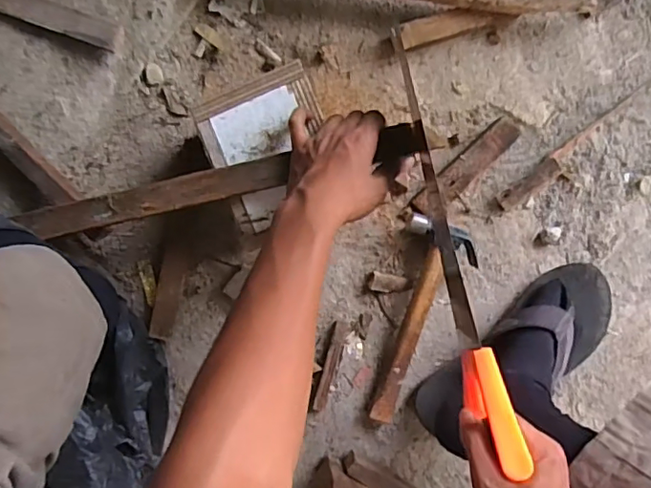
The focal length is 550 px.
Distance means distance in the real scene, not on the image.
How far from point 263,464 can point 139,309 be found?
1.363ft

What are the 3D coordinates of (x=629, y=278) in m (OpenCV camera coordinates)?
(0.372, 0.042, 0.685)

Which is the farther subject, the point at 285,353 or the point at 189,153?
the point at 189,153

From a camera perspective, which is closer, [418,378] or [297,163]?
[297,163]

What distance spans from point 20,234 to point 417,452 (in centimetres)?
50.7

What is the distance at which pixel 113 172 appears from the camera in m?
0.639

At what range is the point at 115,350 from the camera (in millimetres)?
593

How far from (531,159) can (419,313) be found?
9.11 inches

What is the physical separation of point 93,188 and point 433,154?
402 mm

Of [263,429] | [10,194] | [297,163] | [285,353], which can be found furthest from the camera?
[10,194]

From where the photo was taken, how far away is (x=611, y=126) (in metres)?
0.670

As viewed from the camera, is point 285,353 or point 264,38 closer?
point 285,353

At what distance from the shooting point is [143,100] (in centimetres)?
63.1

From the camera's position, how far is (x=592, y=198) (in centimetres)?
68.2

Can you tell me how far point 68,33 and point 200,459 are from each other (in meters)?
0.509

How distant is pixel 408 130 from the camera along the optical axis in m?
0.528

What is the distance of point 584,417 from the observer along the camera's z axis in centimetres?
68.6

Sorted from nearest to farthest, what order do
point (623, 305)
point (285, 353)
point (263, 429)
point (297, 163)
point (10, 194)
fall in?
1. point (263, 429)
2. point (285, 353)
3. point (297, 163)
4. point (10, 194)
5. point (623, 305)

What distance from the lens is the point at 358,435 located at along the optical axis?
2.185 feet

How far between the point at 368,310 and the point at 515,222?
0.687 ft

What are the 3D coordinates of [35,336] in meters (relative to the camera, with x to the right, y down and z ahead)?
(-0.183, 0.059, 0.343)

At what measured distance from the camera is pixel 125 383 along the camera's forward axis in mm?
595

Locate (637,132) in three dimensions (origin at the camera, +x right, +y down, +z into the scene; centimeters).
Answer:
(37.2, -13.3, 67.2)
